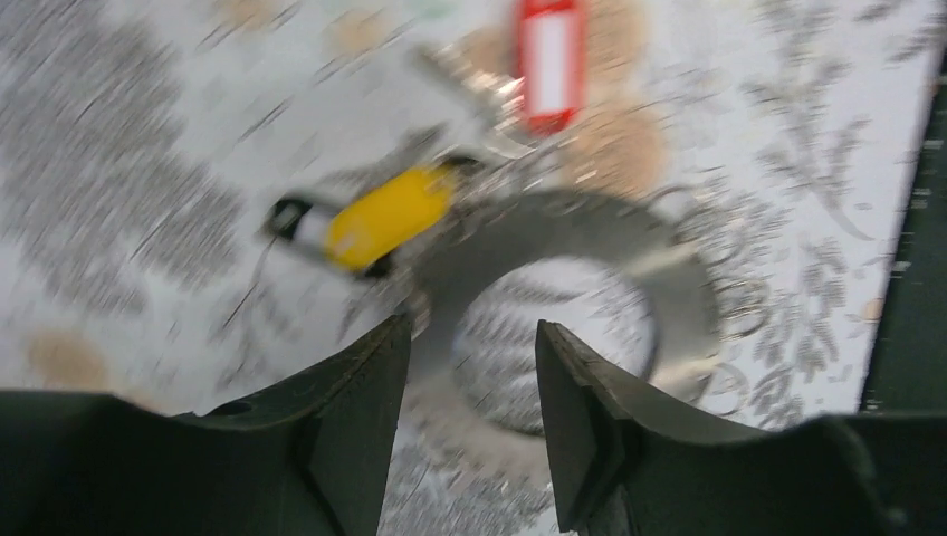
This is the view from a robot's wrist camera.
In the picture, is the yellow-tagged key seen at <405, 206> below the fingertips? no
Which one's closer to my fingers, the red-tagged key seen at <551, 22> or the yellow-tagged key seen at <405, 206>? the yellow-tagged key
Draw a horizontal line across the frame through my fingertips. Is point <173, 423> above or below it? below
